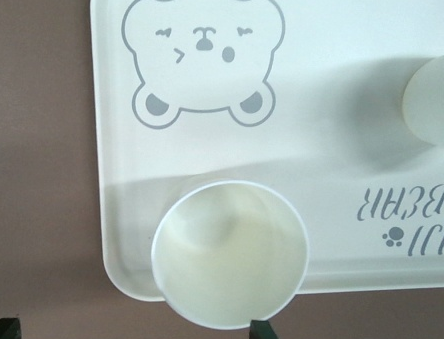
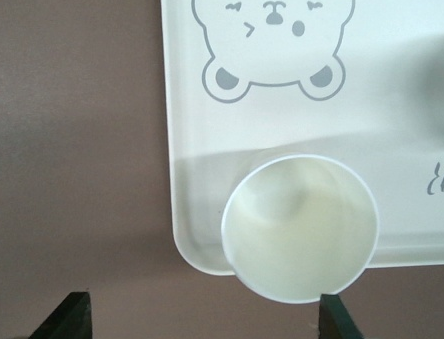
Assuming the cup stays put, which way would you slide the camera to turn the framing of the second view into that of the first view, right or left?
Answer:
right
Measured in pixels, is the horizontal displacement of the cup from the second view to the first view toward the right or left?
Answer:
left
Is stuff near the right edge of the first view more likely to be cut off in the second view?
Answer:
yes
